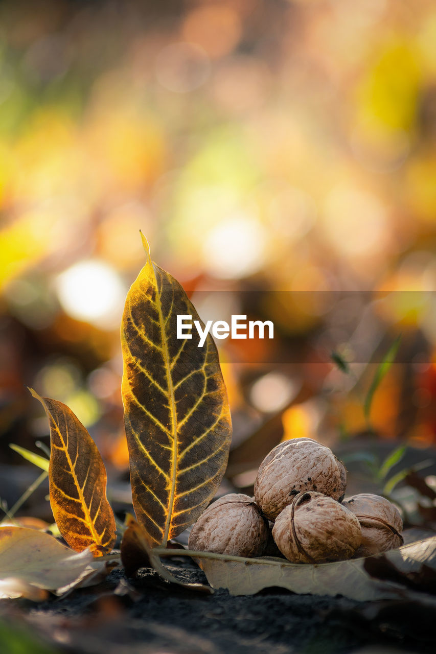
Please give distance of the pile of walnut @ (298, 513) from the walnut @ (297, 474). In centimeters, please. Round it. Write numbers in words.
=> Two centimetres
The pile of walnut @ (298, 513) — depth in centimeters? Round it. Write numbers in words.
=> Thirty-five centimetres
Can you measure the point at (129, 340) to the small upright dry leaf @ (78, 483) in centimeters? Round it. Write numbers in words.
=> Six centimetres
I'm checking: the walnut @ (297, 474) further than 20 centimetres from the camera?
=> Yes
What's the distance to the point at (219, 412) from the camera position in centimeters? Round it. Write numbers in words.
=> Thirty-seven centimetres
